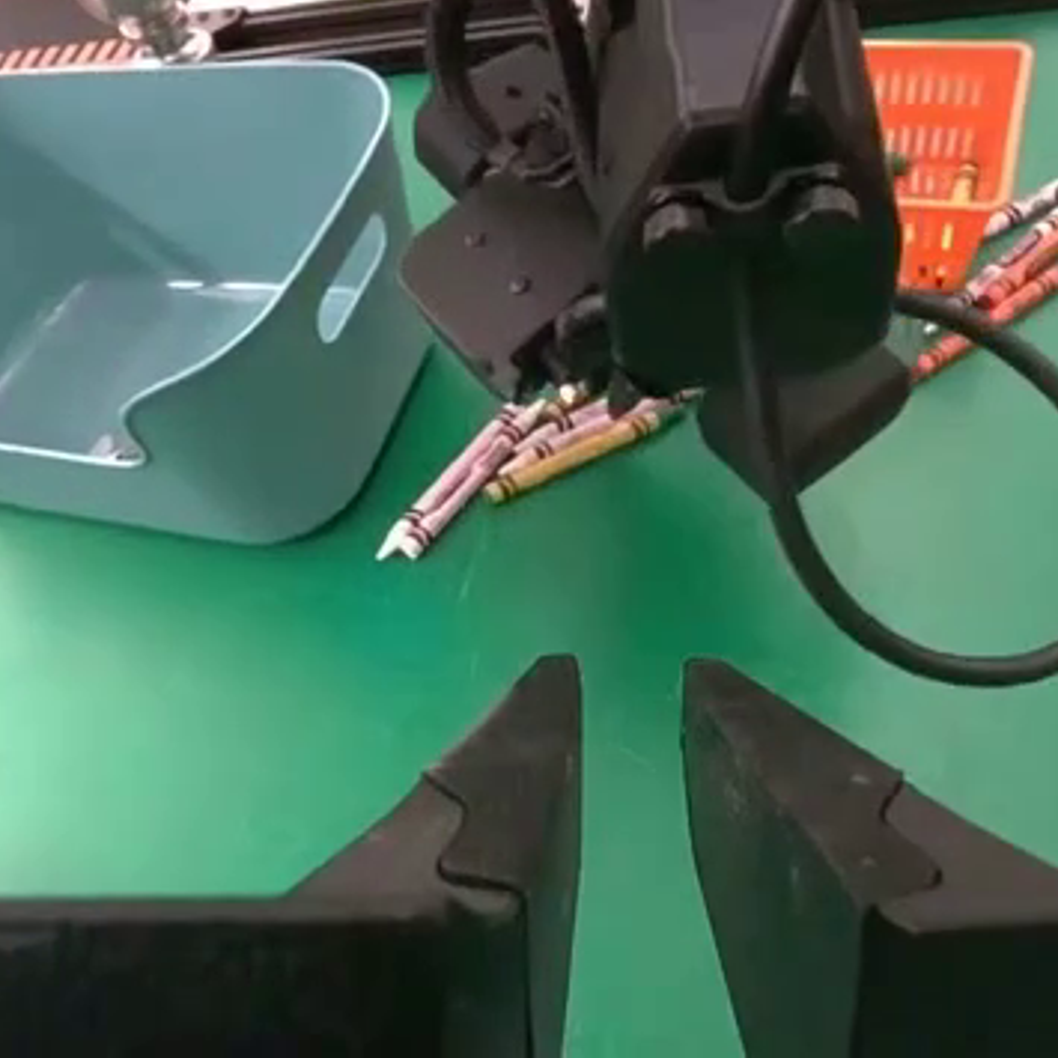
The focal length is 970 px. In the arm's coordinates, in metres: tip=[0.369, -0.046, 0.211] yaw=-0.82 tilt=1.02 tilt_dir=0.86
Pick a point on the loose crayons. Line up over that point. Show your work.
Loose crayons: pixel (537, 448)
Where the gripper would land: (711, 1046)
Gap right in the picture ≈ -0.049 m
Gap up in the picture ≈ 0.222 m
Picture right, in the arm's axes = (cos(yaw), sin(yaw)) = (cos(-0.82), sin(-0.82)) = (0.682, -0.731)
Picture up, in the arm's axes = (-sin(yaw), cos(yaw)) = (0.731, 0.682)
Move = gap right × picture right + gap up × picture up = -0.049 × (0.682, -0.731) + 0.222 × (0.731, 0.682) = (0.129, 0.187) m
New position = tip + move = (0.369, -0.046) + (0.129, 0.187) = (0.498, 0.141) m
Distance to move = √(0.129² + 0.187²) = 0.227 m
Lined up before moving (within 0.02 m)? 0.227 ≥ 0.02, so no
